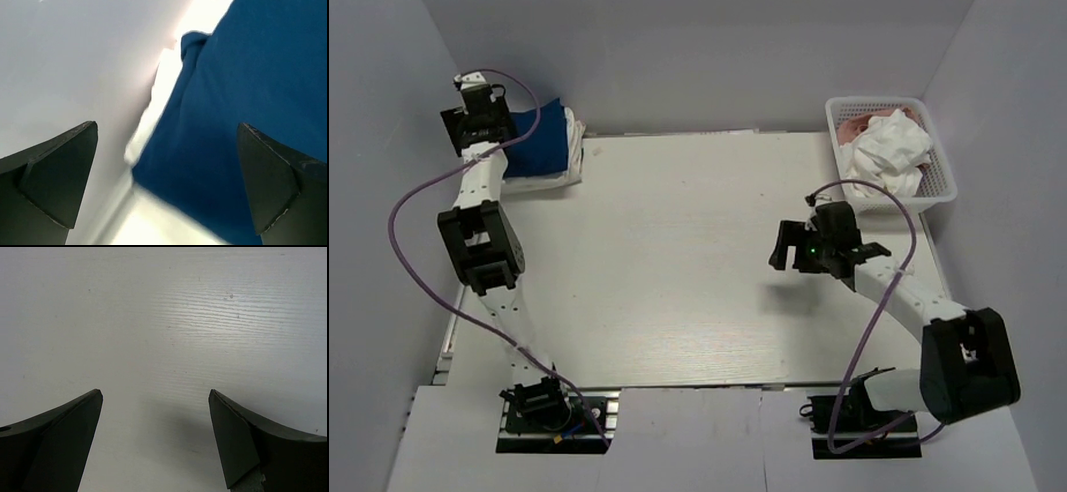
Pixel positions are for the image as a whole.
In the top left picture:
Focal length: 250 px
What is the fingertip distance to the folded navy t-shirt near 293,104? 129 millimetres
